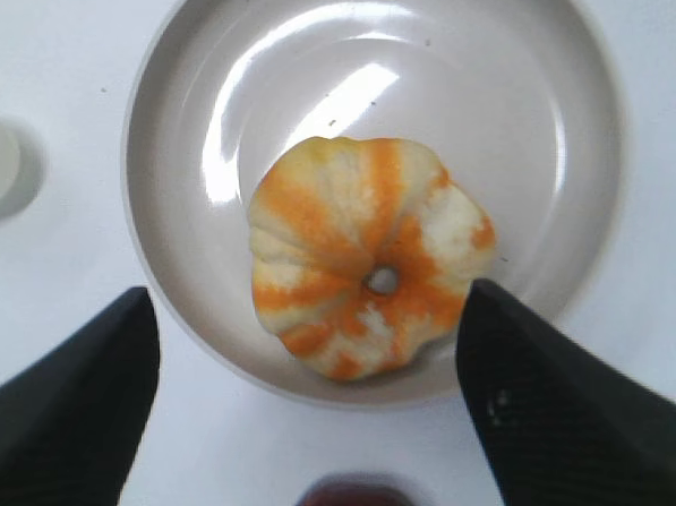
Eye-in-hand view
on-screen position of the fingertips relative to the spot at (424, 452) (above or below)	above
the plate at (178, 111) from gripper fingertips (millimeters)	190
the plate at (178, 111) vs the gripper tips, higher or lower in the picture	higher
